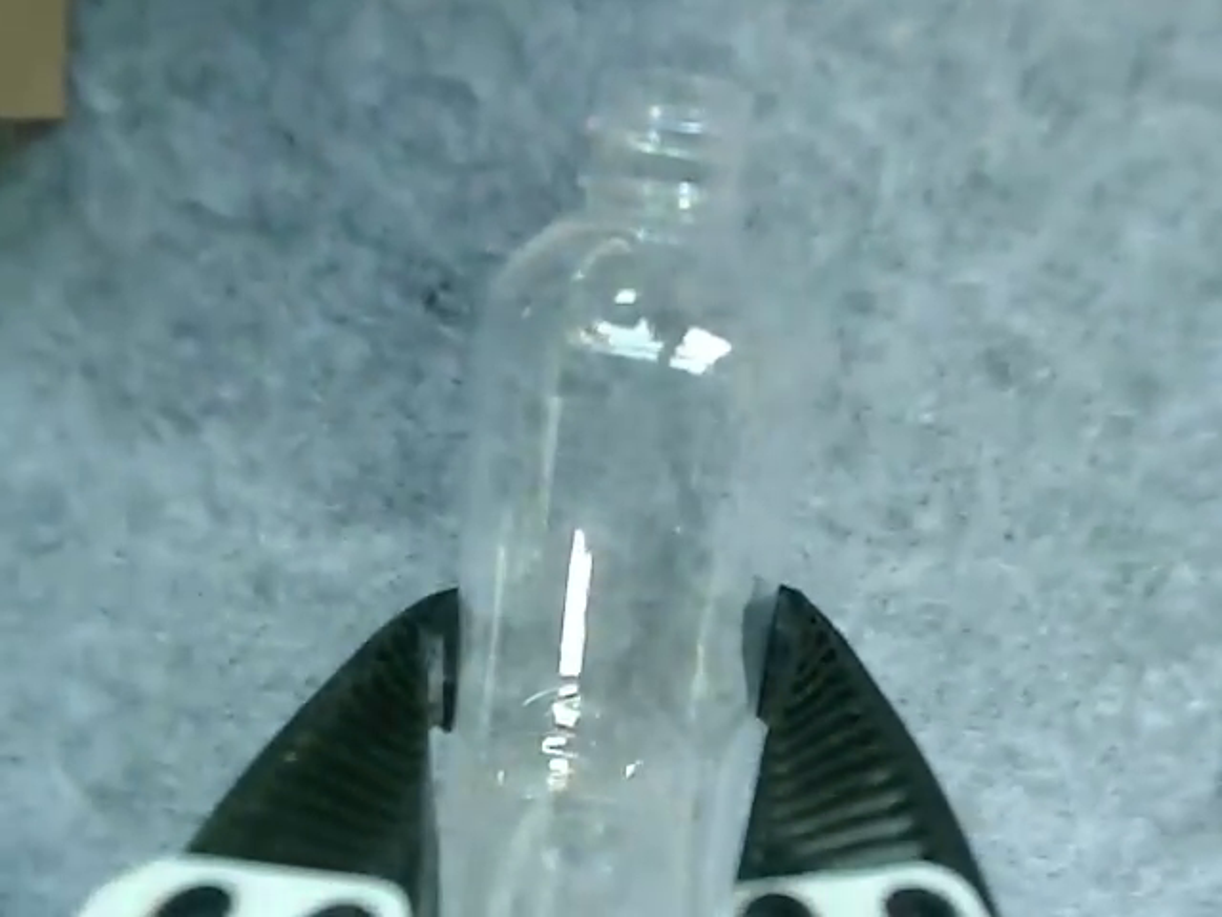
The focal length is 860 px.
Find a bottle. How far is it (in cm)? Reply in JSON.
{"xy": [604, 593], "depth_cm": 12.9}
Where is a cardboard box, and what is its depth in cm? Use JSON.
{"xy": [48, 48], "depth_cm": 10.5}
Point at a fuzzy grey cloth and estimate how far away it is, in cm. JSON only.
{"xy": [260, 228], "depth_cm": 11.6}
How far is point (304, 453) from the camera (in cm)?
12.8
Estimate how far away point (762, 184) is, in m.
0.11
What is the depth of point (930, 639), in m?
0.14
